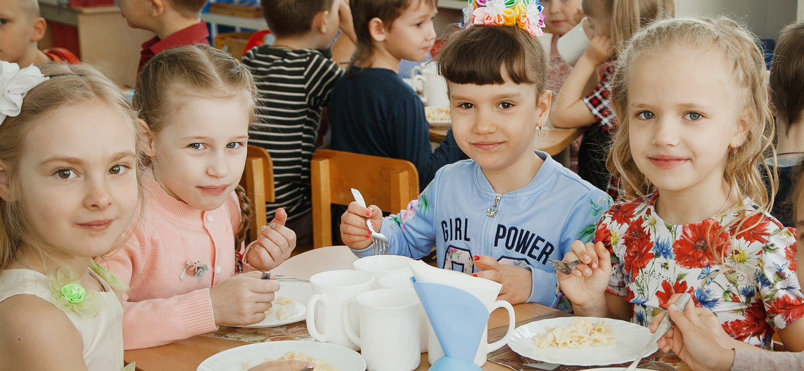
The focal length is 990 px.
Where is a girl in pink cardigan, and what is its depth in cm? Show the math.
Location: (195, 204)
Opposite edges: (192, 334), (199, 45)
Size in pixels = sqrt((199 - 192)^2 + (334 - 45)^2) = 289 px
True size ≈ 42.1 cm
Depth = focal length * true size / size in pixels = 990 * 42.1 / 289 = 144.2 cm
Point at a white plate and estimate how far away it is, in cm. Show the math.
Location: (585, 356)
Opposite edges: (508, 343), (657, 346)
Size in pixels = sqrt((657 - 508)^2 + (346 - 343)^2) = 149 px
True size ≈ 17.7 cm
Depth = focal length * true size / size in pixels = 990 * 17.7 / 149 = 117.6 cm
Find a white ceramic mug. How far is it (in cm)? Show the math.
Location: (334, 304)
Opposite edges: (321, 340), (347, 270)
Size in pixels = sqrt((347 - 321)^2 + (340 - 270)^2) = 75 px
True size ≈ 8.9 cm
Depth = focal length * true size / size in pixels = 990 * 8.9 / 75 = 117.5 cm
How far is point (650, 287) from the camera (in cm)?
137.9
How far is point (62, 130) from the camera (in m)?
1.117
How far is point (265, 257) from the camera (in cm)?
149.0
